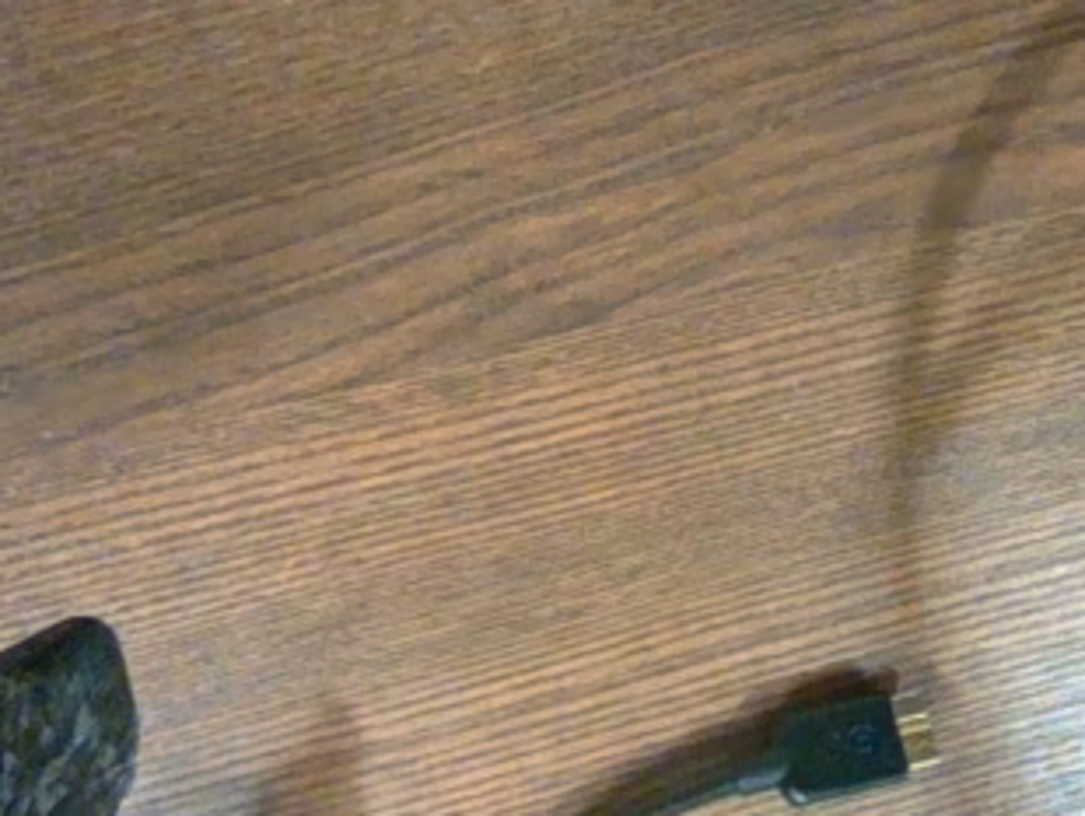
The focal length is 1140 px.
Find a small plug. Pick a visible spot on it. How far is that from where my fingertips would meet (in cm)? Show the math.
Where the fingertips would meet: at (687, 692), depth ≈ 9.5 cm
Small plug: at (855, 740), depth ≈ 19.8 cm
Forward = object depth - fingertip depth = 19.8 - 9.5 = 10.3 cm
Right of the fingertips ≈ 2.8 cm
Down from the fingertips ≈ 4.5 cm
Distance = sqrt(forward^2 + right^2 + down^2) = sqrt(10.3^2 + 2.8^2 + 4.5^2) = 11.6 cm
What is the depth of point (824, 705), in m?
0.201
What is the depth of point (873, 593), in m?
0.202
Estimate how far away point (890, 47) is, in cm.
20.5
